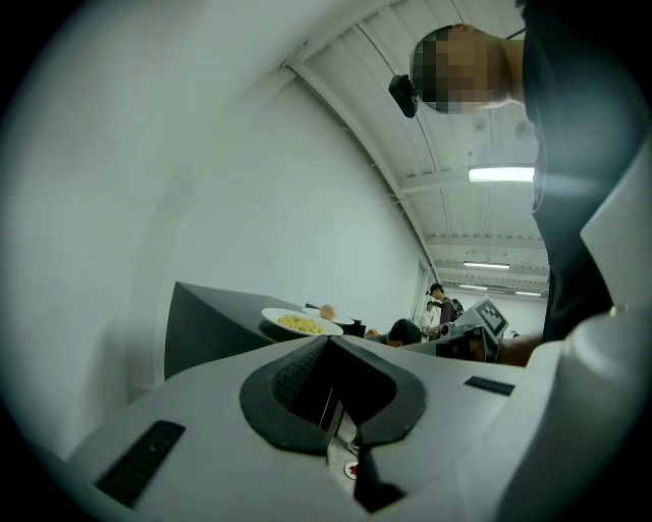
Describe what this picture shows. A wide-angle view past a gripper shows a plate of yellow food on a grey surface beside a white wall, with a person in dark clothing close by on the right and other people further back under a white ceiling with lights.
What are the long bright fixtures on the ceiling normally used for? Lighting the room
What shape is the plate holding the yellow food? The plate is round.
Straight-line distance, the noodle plate at [300, 322] to the egg at [326, 311] in inches? 5.9
Depth of point [315, 266] from the viewer in inches? 44.4
